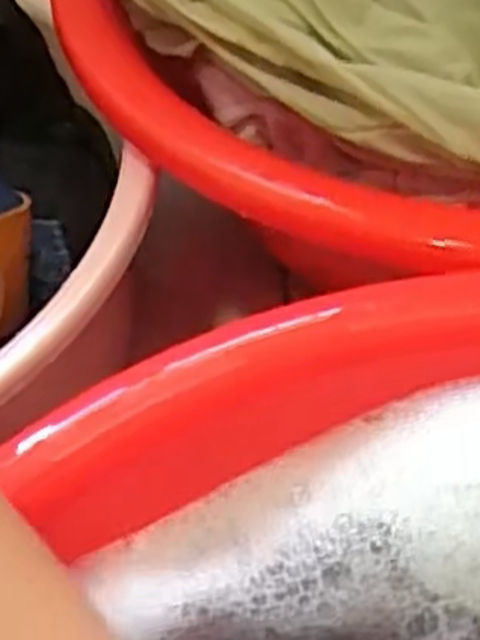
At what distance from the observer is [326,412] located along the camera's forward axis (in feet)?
1.186

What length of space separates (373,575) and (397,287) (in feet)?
0.336

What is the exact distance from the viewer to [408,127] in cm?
37.8

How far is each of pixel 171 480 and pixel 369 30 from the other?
203 mm

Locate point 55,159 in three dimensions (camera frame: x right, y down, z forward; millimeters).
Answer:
(-98, -86, 515)

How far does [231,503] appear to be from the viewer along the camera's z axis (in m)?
0.362

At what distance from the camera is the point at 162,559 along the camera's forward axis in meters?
0.348

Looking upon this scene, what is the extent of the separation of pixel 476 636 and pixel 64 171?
0.313 metres

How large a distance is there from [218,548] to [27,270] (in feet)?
0.505

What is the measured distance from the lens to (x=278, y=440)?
36.3 centimetres

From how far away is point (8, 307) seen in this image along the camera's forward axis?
42.1cm

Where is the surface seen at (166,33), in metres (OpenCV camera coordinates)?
(-0.037, -0.144, 0.478)

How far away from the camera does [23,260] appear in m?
0.419

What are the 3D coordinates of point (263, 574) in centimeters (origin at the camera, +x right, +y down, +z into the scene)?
(0.9, 8.7, 33.4)

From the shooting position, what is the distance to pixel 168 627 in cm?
33.6

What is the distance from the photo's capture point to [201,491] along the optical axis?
36.2 centimetres
